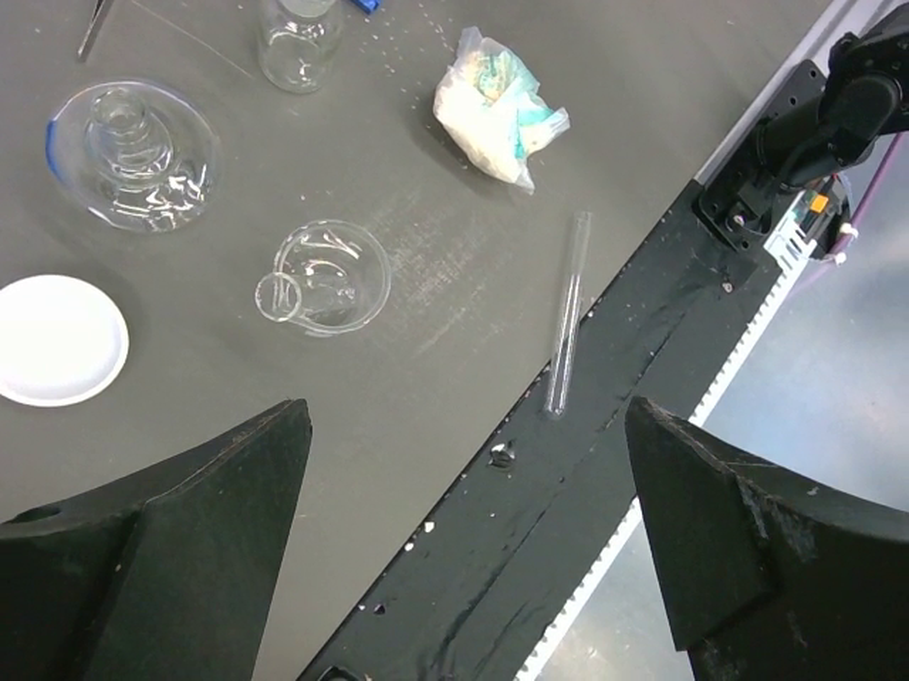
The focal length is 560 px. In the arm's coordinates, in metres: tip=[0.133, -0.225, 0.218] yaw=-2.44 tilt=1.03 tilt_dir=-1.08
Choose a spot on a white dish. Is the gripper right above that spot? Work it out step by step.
White dish: at (64, 339)
Going straight down, the gripper lands at: (356, 411)
Error right in the picture ≈ -0.152 m
Error up in the picture ≈ 0.035 m
Picture right, in the arm's axes = (cos(yaw), sin(yaw)) = (cos(-2.44), sin(-2.44)) = (-0.764, -0.645)
Picture up, in the arm's axes = (-sin(yaw), cos(yaw)) = (0.645, -0.764)
Move = error right · picture right + error up · picture up = -0.152 · (-0.764, -0.645) + 0.035 · (0.645, -0.764) = (0.139, 0.071) m
Target = tip + move = (0.133, -0.225) + (0.139, 0.071) = (0.272, -0.154) m
Length of the move = √(0.139² + 0.071²) = 0.156 m
Lined up (within 0.02 m)? 0.156 ≥ 0.02, so no
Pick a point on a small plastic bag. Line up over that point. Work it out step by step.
Small plastic bag: at (490, 109)
Going straight down, the gripper lands at: (356, 411)
Error right in the picture ≈ 0.073 m
Error up in the picture ≈ 0.188 m
Picture right, in the arm's axes = (cos(yaw), sin(yaw)) = (cos(-2.44), sin(-2.44)) = (-0.764, -0.645)
Picture up, in the arm's axes = (-sin(yaw), cos(yaw)) = (0.645, -0.764)
Move = error right · picture right + error up · picture up = 0.073 · (-0.764, -0.645) + 0.188 · (0.645, -0.764) = (0.065, -0.191) m
Target = tip + move = (0.133, -0.225) + (0.065, -0.191) = (0.198, -0.416) m
Length of the move = √(0.065² + (-0.191)²) = 0.202 m
Lined up to begin with (within 0.02 m)? 0.202 ≥ 0.02, so no
